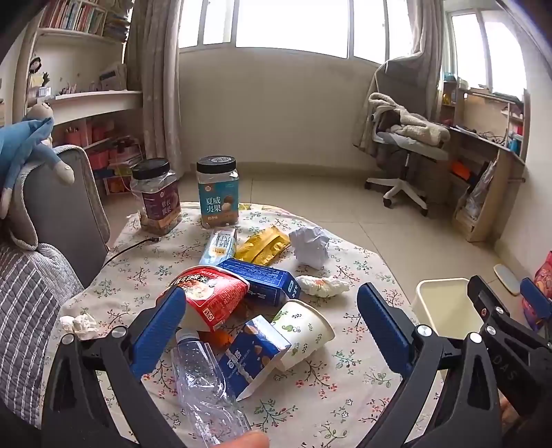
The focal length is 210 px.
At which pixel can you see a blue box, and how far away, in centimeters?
(266,279), 30.4 centimeters

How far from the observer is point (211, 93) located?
4.289 feet

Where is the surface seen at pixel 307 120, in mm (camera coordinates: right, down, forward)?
(278, -834, 1471)

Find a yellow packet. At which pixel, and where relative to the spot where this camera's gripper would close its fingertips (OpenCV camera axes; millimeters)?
(266, 245), offset (-11, -2, 290)

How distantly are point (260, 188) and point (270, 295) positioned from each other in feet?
3.902

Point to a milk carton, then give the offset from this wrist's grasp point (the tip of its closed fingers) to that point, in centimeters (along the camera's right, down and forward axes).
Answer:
(221,245), offset (-9.5, -0.3, 26.2)

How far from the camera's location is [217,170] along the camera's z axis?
0.435m

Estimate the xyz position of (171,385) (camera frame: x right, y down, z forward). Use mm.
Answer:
(-127, 197, 191)

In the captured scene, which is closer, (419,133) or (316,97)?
(419,133)

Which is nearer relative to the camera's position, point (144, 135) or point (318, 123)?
point (144, 135)

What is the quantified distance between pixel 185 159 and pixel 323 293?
160.7 cm

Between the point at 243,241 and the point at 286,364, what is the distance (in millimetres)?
291

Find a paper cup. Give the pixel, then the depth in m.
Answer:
[304, 331], 0.231 m

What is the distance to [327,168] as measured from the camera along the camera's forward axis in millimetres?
1677

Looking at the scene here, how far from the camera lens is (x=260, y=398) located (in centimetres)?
19.3

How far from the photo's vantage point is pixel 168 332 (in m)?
0.083

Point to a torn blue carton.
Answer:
[255,352]

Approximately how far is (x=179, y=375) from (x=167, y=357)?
4.3cm

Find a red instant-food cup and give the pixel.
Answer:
(210, 296)

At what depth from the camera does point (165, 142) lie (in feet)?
4.061

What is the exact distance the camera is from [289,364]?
0.211 metres

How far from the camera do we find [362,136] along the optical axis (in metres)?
1.424

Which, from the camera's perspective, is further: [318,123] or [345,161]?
[345,161]
